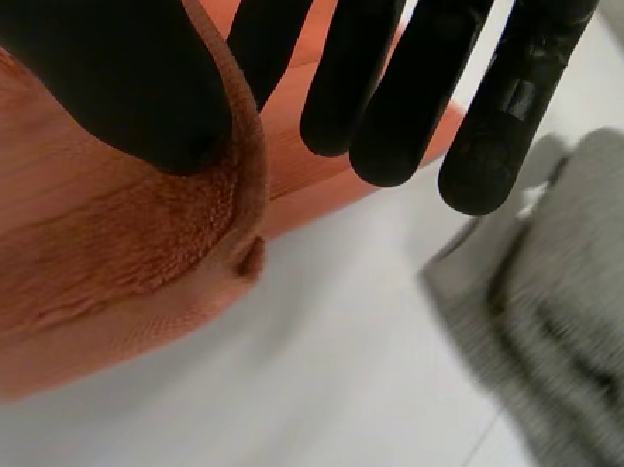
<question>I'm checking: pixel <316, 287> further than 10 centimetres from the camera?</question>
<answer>yes</answer>
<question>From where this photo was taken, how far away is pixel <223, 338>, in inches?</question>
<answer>8.5 inches</answer>
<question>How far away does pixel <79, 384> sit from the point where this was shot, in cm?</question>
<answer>18.3 centimetres</answer>
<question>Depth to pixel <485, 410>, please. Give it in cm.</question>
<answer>28.3 centimetres</answer>
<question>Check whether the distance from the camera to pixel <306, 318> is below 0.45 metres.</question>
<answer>yes</answer>
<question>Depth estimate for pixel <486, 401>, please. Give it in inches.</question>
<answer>11.2 inches</answer>
